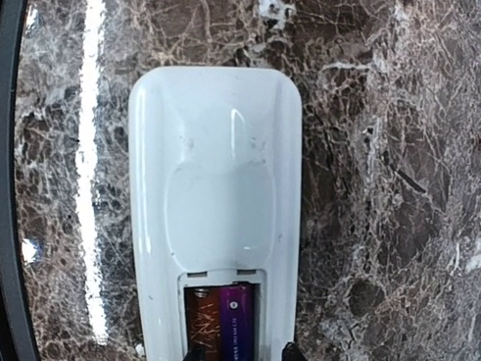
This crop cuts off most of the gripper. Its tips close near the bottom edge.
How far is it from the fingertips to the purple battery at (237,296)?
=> roughly 1 in
